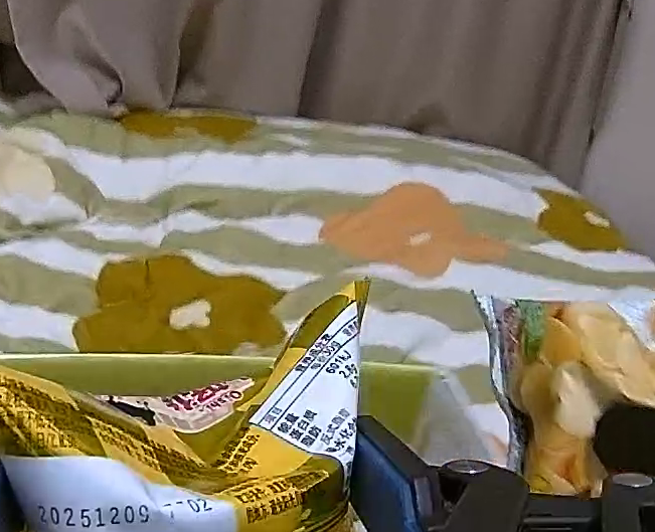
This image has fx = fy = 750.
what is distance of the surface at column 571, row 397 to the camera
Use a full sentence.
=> The range from the camera to the surface at column 571, row 397 is 19.4 centimeters.
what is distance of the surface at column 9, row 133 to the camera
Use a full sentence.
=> The range from the camera to the surface at column 9, row 133 is 101.7 centimeters.
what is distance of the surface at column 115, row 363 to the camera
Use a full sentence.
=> The range from the camera to the surface at column 115, row 363 is 31.9 centimeters.
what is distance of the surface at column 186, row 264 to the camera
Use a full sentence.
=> The range from the camera to the surface at column 186, row 264 is 90.5 centimeters.
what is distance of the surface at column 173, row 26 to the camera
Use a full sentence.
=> The range from the camera to the surface at column 173, row 26 is 121.5 centimeters.
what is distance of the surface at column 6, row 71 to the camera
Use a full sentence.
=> The range from the camera to the surface at column 6, row 71 is 124.5 centimeters.
